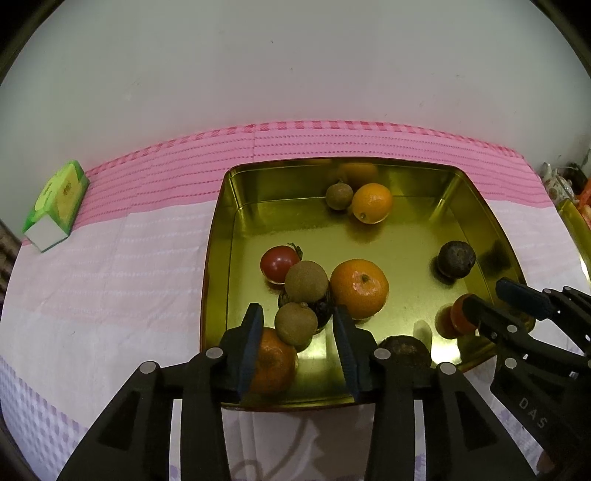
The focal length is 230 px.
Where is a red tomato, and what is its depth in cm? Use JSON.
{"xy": [277, 259], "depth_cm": 15.5}
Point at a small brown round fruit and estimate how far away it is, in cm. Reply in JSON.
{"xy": [339, 194], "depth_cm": 19.5}
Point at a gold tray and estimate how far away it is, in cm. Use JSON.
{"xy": [269, 204], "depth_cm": 21.5}
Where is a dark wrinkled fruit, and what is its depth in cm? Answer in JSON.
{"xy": [456, 259], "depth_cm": 15.5}
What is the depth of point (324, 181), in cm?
20.2
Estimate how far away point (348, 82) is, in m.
0.255
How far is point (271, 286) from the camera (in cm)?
17.3
